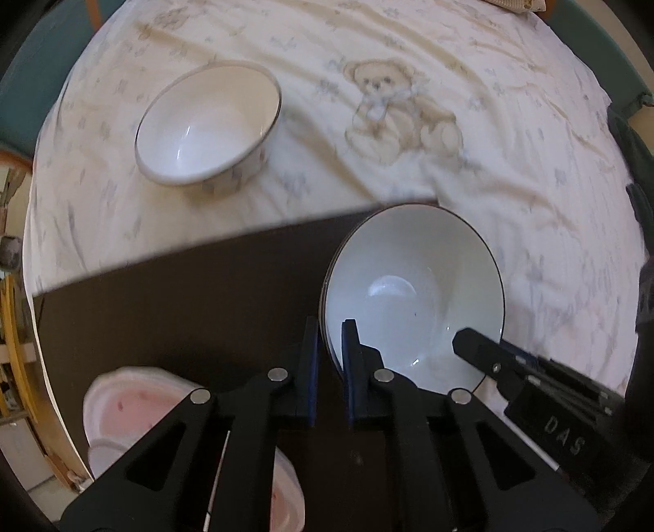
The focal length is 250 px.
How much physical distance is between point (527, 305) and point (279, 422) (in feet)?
0.716

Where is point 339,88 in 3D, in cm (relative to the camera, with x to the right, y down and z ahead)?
(1.1, -16.7, 19.8)

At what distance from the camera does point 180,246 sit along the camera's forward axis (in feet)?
0.572

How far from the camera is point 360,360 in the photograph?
8.4 centimetres

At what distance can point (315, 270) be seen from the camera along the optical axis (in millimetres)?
179

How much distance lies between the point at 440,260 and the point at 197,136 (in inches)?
8.82

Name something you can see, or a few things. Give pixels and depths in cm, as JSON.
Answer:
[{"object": "bear-print cloth", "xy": [449, 102], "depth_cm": 18.9}, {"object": "dark board", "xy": [183, 307], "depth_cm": 16.8}, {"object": "white bowl", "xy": [413, 287], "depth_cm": 16.0}]

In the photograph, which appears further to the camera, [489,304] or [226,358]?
[226,358]

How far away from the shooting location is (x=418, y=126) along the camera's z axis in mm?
193

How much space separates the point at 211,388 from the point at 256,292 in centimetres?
8.5

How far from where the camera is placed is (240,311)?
0.563 ft

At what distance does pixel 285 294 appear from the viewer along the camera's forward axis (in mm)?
175

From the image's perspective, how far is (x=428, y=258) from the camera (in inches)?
6.24

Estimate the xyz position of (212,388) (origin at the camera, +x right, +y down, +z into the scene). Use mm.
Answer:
(-90, 97, 162)

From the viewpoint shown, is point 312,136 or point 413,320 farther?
point 312,136

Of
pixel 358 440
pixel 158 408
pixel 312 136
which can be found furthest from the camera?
pixel 312 136

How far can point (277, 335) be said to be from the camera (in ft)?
0.562

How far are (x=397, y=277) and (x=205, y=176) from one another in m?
0.136
